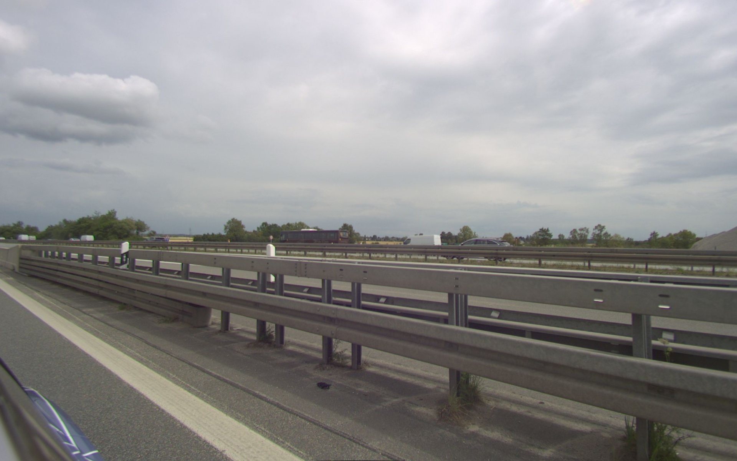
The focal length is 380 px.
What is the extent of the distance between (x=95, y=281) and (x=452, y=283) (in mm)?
10102

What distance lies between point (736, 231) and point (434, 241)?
53.2 m

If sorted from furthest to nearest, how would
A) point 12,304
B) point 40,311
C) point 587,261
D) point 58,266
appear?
point 587,261 > point 58,266 > point 12,304 > point 40,311

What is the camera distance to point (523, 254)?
17786 mm

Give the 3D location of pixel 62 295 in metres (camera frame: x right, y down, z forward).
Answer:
(-7.79, 1.67, 9.92)

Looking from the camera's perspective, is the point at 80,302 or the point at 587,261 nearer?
the point at 80,302

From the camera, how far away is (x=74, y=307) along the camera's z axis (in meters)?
8.19

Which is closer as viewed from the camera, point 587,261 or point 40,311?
point 40,311

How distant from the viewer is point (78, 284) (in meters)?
10.2

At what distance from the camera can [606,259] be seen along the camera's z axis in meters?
15.7

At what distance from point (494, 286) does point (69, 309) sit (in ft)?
34.3

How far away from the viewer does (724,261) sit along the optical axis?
44.5 ft

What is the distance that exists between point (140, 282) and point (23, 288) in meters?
7.30

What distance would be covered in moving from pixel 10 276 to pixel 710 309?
66.9ft

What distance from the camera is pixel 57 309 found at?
7.98 metres

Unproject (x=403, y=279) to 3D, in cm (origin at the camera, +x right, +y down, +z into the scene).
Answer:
(140, 167, 1309)

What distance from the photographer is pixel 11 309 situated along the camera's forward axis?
7945mm

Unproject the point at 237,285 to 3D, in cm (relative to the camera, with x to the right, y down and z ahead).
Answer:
(-386, 167, 1181)

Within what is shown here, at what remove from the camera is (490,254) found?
18.8 metres

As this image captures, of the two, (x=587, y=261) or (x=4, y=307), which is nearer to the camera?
(x=4, y=307)

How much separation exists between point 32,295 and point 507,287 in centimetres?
1282

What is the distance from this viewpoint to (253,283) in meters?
12.3

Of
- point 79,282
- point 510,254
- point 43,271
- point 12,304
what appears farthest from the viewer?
point 510,254
